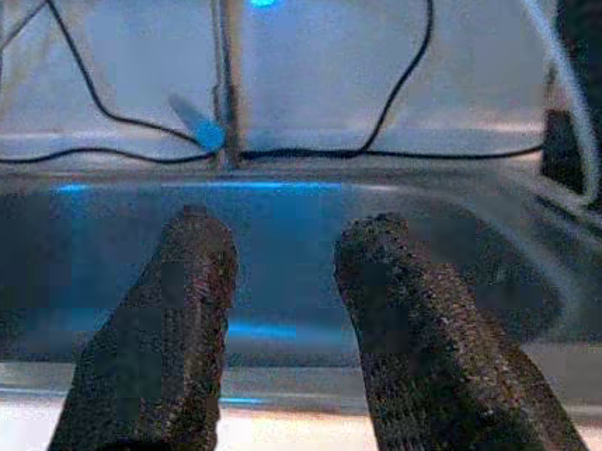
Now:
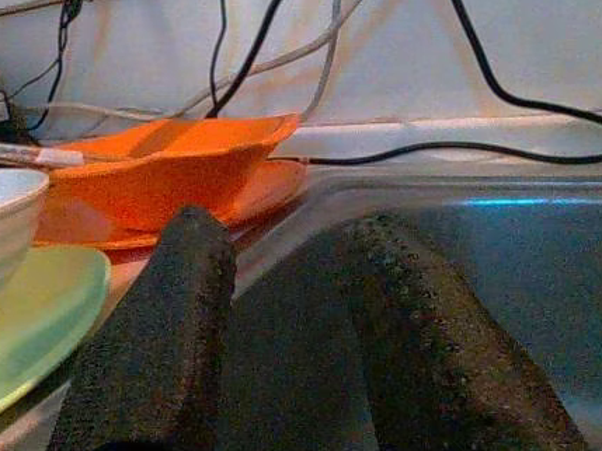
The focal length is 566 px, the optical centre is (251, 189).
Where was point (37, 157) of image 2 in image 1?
out of view
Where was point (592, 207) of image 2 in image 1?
[157, 189]
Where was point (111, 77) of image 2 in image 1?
out of view
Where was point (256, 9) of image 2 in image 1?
out of view
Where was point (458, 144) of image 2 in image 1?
[95, 149]
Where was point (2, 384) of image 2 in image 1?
out of view
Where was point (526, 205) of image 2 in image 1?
[119, 188]
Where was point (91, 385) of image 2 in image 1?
on the gripper
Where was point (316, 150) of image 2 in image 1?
out of view
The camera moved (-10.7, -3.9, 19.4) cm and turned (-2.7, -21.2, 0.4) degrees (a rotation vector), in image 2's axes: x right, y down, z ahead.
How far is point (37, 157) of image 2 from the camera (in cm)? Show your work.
In image 1: out of view, so can't triangulate
Estimated depth: about 37.4 cm
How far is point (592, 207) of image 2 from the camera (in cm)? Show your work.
In image 1: (157, 189)
Lens distortion: small
Without the rotation = (157, 189) rotated by (2.7, 21.2, -0.4) degrees = (369, 162)
Disparity in x = 369 - 592 = -223 px
Pixels from centre = 369 - 251 = 118 px
Depth = (focal length * move right - pixels from centre * move ahead) / disparity = (566 * (-10.7) - 118 * 19.4) / (-223) = (-6056.2 - 2289.2) / (-223) = -8345.4 / (-223) = 37.4 cm
